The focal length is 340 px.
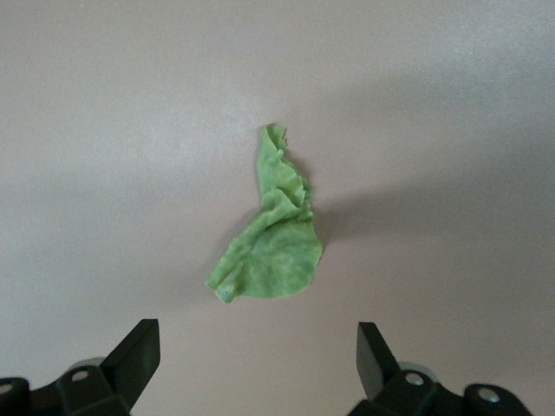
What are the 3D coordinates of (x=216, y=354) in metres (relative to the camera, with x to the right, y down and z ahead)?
(-0.060, 0.135, 0.316)

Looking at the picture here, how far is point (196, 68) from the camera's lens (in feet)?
0.82

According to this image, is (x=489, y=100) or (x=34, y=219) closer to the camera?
(x=489, y=100)

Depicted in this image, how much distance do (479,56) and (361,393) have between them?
0.30 meters

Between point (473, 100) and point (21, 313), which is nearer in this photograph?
point (473, 100)

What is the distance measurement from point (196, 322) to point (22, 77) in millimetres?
248

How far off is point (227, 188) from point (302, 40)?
0.12m

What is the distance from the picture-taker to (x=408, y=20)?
9.01 inches

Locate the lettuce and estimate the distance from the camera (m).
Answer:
(273, 247), 0.275 m

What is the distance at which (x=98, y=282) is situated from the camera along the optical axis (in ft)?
1.01

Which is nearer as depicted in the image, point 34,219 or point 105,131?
point 105,131

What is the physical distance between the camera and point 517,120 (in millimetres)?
239

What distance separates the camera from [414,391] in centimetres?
9.8

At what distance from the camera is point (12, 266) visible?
1.020ft

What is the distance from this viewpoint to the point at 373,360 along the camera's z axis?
0.404 ft

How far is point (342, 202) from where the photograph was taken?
267 millimetres

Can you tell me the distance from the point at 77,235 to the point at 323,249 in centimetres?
21.7

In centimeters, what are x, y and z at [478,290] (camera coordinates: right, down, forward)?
(16.4, 6.5, 27.6)
